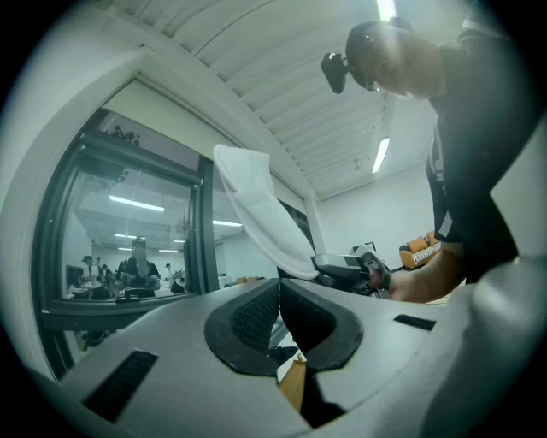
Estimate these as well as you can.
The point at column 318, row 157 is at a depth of 2448 millimetres.
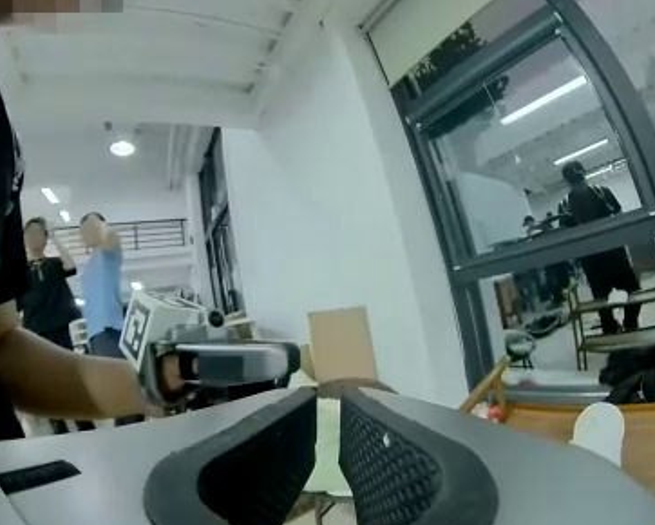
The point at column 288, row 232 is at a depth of 1997 millimetres.
